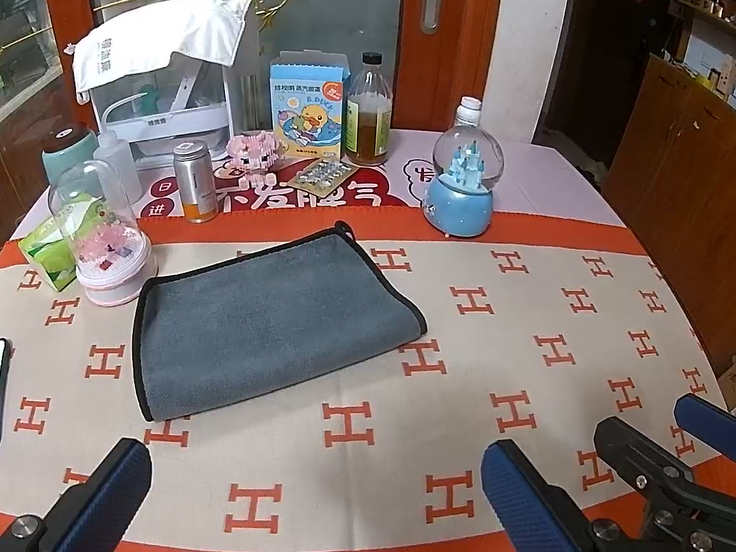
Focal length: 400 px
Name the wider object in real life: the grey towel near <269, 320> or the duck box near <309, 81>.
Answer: the grey towel
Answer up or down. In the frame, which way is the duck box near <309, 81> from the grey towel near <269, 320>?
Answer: up
